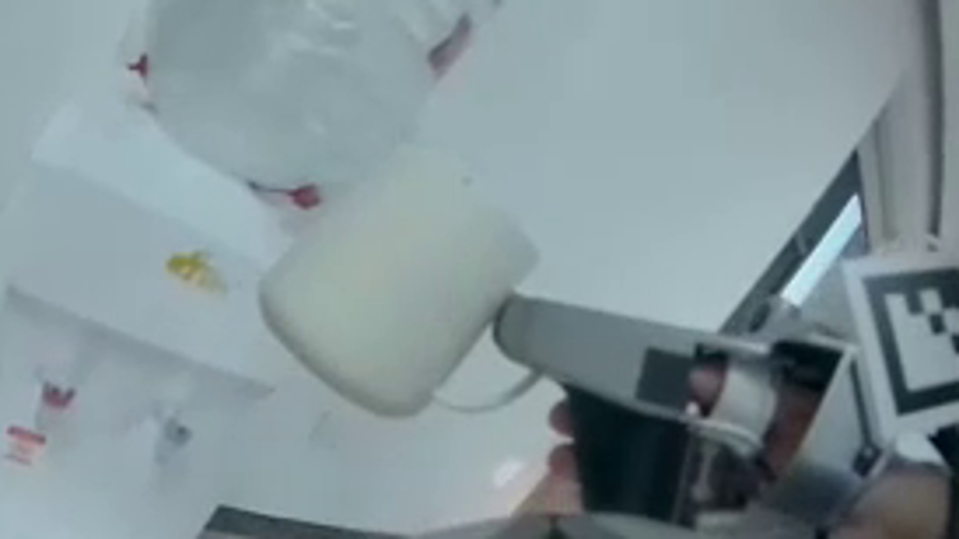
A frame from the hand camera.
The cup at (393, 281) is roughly 8 cm across.
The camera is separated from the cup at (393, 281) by 19 cm.
